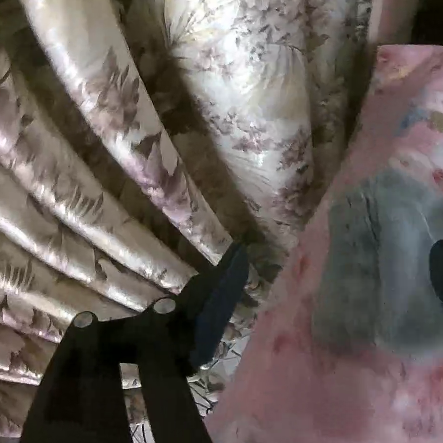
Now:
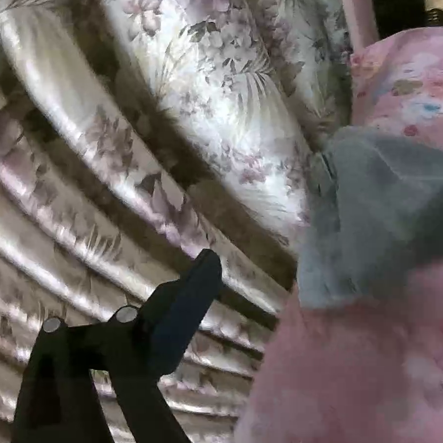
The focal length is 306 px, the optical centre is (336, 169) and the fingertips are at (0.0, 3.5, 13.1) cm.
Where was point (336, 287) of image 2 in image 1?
[355, 334]
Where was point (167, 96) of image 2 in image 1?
[186, 45]
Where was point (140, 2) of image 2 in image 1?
out of view
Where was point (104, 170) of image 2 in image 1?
[101, 125]
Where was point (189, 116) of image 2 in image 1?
[204, 72]
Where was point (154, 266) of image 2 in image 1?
[134, 230]
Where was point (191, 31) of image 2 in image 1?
out of view
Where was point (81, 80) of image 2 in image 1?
[96, 16]
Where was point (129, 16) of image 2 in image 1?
out of view
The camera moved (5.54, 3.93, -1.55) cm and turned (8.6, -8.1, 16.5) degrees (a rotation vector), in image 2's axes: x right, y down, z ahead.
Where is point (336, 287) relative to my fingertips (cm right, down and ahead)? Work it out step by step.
Same point in image 1: (355, 334)
Lens distortion: large, but it mostly cancels out here
With the camera's turn undone = (355, 334) rotated by (-8.6, 8.1, -16.5) degrees = (463, 384)
Parallax in x = 463 - 336 = 127 px
Pixels from centre = 463 - 336 = 127 px
Depth = (focal length * move right - pixels from centre * move ahead) / parallax = (306 * 5.54 - 127 * (-1.55)) / 127 = (1695.24 - (-196.85)) / 127 = 1892.09 / 127 = 14.9 cm
Right of the camera: about 0.0 cm
Down from the camera: about 6.1 cm
Offset = (right, down, depth) - fingertips = (0.0, 6.1, 14.9) - (0.0, 3.5, 13.1) = (0.0, 2.6, 1.8) cm
If I closed now, would that point be between the fingertips? no
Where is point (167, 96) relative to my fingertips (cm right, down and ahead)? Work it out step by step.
Same point in image 1: (186, 45)
Lens distortion: large, but it mostly cancels out here
With the camera's turn undone = (186, 45) rotated by (-8.6, 8.1, -16.5) degrees = (221, 137)
Parallax in x = 221 - 167 = 54 px
Pixels from centre = 221 - 336 = -115 px
Depth = (focal length * move right - pixels from centre * move ahead) / parallax = (306 * 5.54 - (-115) * (-1.55)) / 54 = (1695.24 - 178.25) / 54 = 1516.99 / 54 = 28.1 cm
Right of the camera: about -17.8 cm
Down from the camera: about -7.7 cm
Offset = (right, down, depth) - fingertips = (-17.8, -7.7, 28.1) - (0.0, 3.5, 13.1) = (-17.8, -11.2, 15.0) cm
If I closed now, would that point be between the fingertips? no
